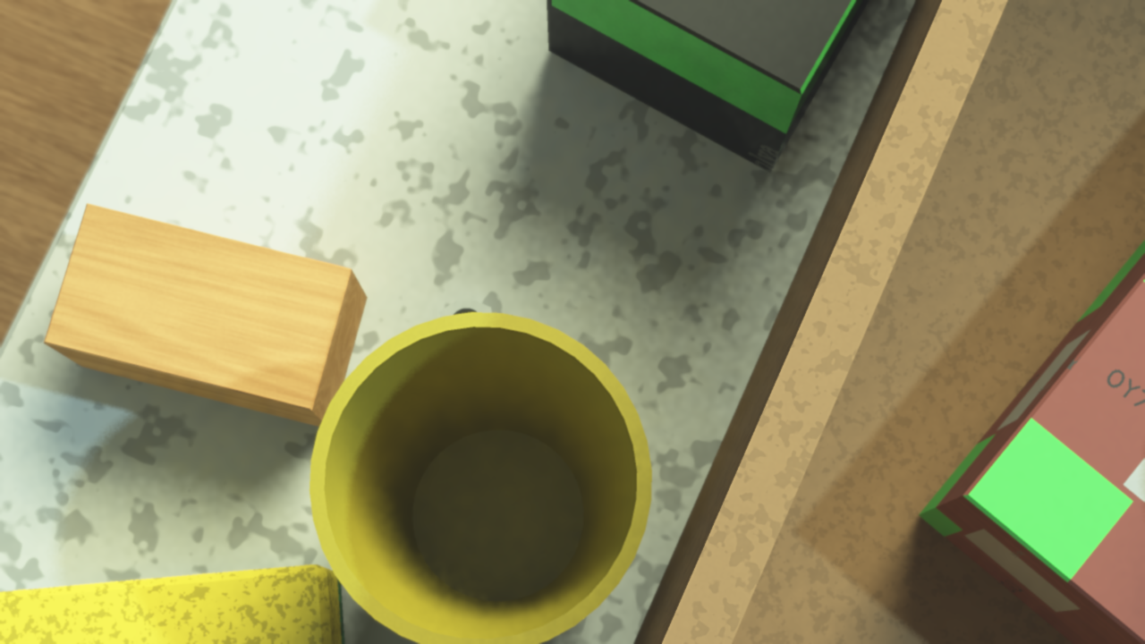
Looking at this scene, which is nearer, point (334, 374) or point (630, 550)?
point (630, 550)

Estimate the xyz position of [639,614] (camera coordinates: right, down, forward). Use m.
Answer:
(0.016, 0.072, 0.458)

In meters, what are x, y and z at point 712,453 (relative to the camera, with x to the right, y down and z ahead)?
(0.035, 0.033, 0.465)

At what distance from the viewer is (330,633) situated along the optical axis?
43.1cm

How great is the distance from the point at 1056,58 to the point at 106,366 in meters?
0.251

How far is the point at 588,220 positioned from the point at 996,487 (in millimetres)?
128

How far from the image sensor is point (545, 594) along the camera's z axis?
1.428 feet

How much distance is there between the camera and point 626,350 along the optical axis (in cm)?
47.0

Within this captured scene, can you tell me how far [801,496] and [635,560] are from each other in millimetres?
44

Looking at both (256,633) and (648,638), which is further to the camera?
(256,633)

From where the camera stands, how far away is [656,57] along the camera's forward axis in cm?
44.2

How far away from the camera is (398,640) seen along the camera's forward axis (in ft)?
1.500

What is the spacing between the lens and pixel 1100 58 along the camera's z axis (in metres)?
0.481

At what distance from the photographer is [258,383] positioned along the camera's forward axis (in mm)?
433

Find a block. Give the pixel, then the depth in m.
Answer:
(207, 315), 0.436 m

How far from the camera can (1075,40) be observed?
482 mm

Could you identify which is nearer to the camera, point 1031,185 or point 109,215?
point 109,215

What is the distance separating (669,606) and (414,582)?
0.111m
